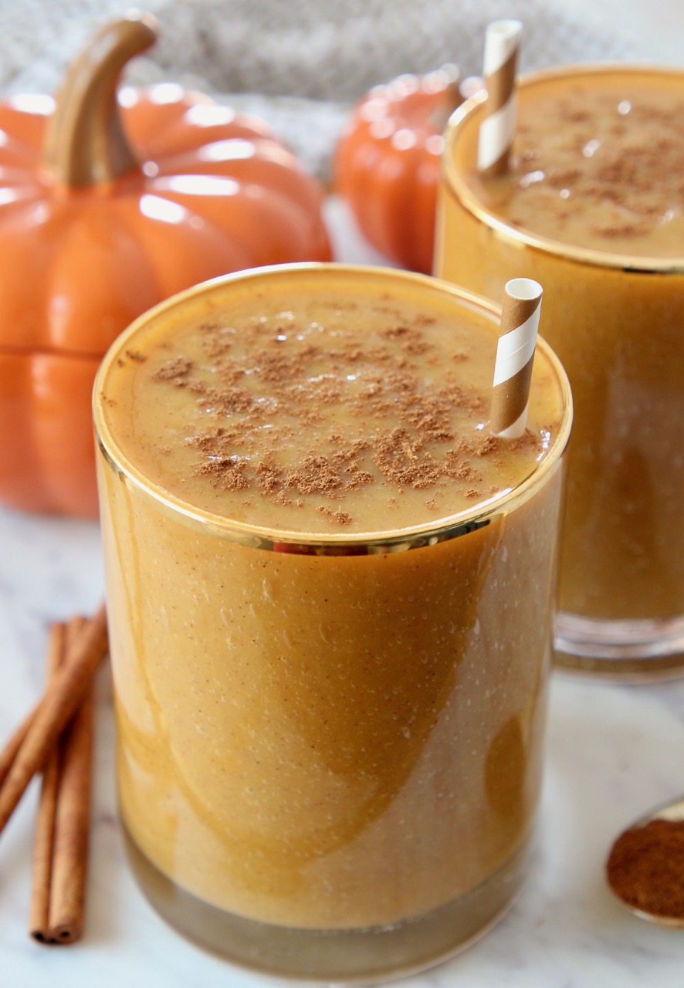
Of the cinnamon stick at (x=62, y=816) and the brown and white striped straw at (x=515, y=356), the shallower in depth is the brown and white striped straw.
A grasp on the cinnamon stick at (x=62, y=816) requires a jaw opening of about 1.0 cm.
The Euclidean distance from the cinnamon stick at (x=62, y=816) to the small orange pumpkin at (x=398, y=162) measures 23.1 cm.
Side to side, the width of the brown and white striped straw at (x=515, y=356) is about 0.6 cm.
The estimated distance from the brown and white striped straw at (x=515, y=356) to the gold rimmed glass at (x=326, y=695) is 6.6 cm.
